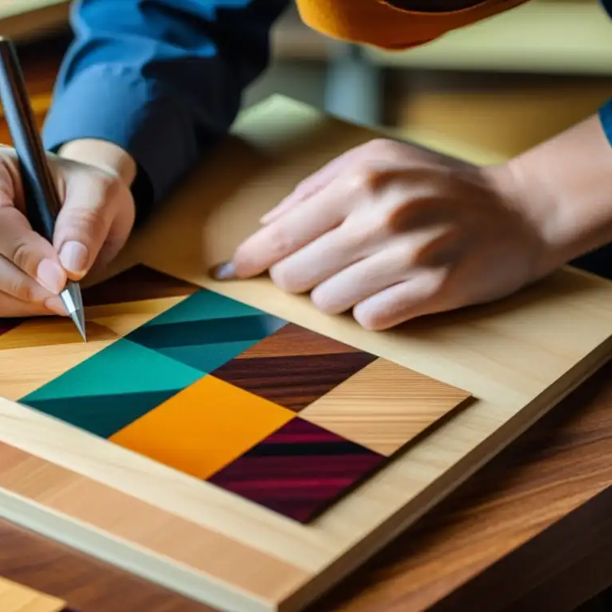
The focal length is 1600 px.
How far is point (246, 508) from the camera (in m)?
0.572
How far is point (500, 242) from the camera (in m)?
0.690
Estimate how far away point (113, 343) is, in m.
0.660
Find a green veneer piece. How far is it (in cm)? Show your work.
Pixel: (112, 388)
Endpoints: (19, 402), (203, 372)
Span in the image = √((203 - 19)² + (402 - 372)²) = 186 px
True span ≈ 7.3 cm
Depth = focal length × true span / span in the image = 1600 × 7.3 / 186 = 62.8 cm
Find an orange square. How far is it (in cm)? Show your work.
Pixel: (204, 426)
Endpoints: (111, 441), (291, 411)
Span in the image = √((291 - 111)² + (441 - 411)²) = 182 px
True span ≈ 6.9 cm
Depth = focal length × true span / span in the image = 1600 × 6.9 / 182 = 60.7 cm
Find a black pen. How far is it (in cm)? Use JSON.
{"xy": [30, 158], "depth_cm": 68.5}
